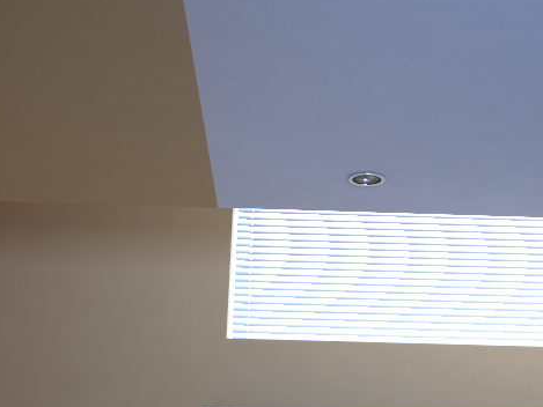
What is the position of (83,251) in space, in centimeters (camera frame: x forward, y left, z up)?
(813, 147, -38)

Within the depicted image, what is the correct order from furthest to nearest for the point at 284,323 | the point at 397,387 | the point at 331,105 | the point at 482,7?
the point at 284,323
the point at 397,387
the point at 331,105
the point at 482,7

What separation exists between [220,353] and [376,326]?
4.31 feet

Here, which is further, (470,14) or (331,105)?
(331,105)

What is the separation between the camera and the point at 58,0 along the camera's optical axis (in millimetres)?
4114

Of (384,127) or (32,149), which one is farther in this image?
(32,149)

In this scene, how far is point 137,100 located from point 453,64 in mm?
1536

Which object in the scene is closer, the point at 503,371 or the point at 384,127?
the point at 384,127

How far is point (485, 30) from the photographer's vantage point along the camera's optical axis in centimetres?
420

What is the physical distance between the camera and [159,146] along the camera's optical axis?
218 inches

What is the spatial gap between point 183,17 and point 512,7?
1.33m

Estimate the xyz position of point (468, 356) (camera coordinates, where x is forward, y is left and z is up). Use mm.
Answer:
(7847, -1514, -1179)

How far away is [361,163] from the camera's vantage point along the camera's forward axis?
18.6 ft

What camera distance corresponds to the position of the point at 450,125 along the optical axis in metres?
5.13

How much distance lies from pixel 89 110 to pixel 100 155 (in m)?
0.61

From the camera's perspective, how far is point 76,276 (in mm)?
8068

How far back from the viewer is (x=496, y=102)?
4.85m

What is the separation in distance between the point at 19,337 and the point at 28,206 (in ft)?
3.45

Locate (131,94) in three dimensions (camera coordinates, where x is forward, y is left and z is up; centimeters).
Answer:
(493, 67, 52)

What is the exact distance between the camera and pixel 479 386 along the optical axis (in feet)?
25.5

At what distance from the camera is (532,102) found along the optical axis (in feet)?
15.9

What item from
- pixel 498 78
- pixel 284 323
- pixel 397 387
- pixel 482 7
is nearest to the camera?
pixel 482 7

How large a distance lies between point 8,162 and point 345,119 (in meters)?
2.00
